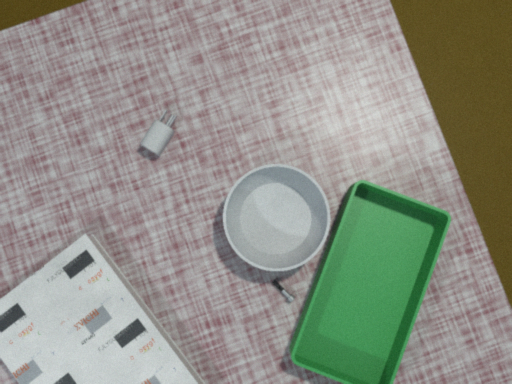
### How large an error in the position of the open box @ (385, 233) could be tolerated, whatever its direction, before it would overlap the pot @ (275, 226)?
1.0 centimetres

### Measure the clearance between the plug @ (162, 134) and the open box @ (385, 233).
21.1 centimetres

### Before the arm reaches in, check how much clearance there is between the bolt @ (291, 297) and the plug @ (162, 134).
19.4 centimetres

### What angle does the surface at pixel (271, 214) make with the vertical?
90°

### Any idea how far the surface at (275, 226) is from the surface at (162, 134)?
16.5 centimetres

